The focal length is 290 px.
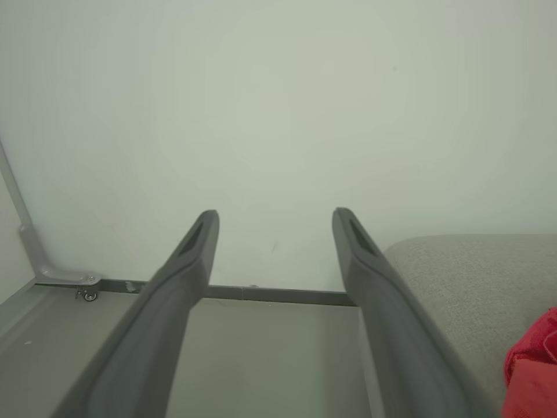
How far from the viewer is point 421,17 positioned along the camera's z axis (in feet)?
1.729

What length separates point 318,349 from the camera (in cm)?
70.5

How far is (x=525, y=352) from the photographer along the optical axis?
0.807ft

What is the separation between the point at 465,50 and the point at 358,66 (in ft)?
0.635

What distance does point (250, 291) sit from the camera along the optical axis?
85.3 cm

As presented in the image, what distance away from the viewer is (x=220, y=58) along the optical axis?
0.593 meters

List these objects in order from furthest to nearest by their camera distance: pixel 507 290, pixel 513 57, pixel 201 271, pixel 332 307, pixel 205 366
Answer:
pixel 332 307 > pixel 205 366 > pixel 513 57 > pixel 507 290 > pixel 201 271

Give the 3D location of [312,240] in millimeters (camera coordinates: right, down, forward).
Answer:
(87, 83, 763)

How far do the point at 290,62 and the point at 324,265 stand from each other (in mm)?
508

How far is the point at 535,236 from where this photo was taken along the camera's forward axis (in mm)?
500

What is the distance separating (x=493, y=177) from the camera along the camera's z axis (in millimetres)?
643

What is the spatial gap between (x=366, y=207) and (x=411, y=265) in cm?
26.8

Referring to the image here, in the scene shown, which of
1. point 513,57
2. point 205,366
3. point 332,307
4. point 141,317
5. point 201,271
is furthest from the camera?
point 332,307

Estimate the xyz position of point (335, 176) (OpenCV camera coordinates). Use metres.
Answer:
(0.130, -0.076, 0.681)

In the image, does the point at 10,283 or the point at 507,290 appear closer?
the point at 507,290

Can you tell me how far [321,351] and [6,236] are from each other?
920 millimetres

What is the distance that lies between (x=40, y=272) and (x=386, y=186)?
103.6 centimetres

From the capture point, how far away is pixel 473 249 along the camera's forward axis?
1.493 ft

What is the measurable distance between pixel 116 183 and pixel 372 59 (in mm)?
681

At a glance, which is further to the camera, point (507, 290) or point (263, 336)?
point (263, 336)

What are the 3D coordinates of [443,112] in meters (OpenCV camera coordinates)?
(0.332, -0.195, 0.595)

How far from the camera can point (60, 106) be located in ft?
2.199

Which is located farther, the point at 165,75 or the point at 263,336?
the point at 263,336
